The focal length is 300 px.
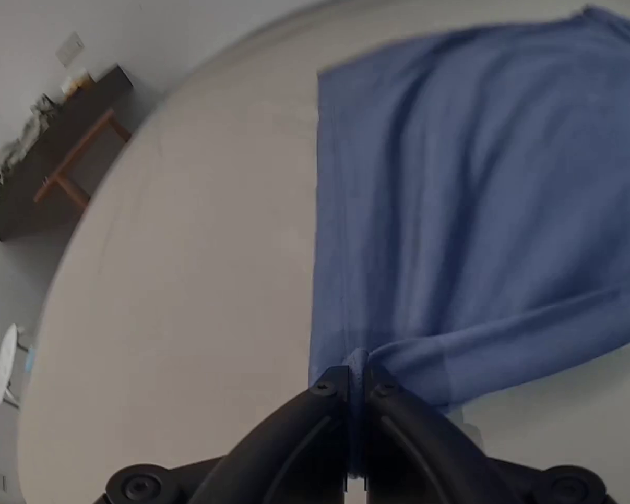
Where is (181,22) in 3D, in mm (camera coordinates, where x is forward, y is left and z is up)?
(909, 587, 922)

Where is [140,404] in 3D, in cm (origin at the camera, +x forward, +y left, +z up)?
(21.7, 16.0, -13.5)

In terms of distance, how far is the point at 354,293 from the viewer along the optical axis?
17.3 cm

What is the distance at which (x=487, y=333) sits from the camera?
0.393ft

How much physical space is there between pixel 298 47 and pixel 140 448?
76.4 cm

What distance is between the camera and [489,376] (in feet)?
0.378

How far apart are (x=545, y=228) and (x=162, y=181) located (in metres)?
0.501

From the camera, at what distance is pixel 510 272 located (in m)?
0.135

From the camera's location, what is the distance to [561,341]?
10.6 cm

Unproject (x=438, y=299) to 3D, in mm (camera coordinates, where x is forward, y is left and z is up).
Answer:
(147, -65, -26)

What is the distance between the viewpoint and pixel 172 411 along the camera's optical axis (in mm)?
200

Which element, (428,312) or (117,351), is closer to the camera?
(428,312)

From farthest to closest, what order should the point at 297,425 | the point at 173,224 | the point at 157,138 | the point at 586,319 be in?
the point at 157,138 > the point at 173,224 > the point at 586,319 > the point at 297,425

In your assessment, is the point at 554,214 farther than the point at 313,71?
No

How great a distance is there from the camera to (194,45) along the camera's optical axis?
1.000 m

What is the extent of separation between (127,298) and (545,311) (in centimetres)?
38.6

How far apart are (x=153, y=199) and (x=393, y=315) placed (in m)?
0.408

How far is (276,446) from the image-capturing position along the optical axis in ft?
0.212

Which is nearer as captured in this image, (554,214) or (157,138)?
(554,214)

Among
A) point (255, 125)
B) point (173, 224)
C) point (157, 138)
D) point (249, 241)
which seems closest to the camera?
point (249, 241)

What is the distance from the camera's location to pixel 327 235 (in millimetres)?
215

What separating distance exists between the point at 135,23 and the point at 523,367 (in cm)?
154.7

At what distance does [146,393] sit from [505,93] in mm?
416
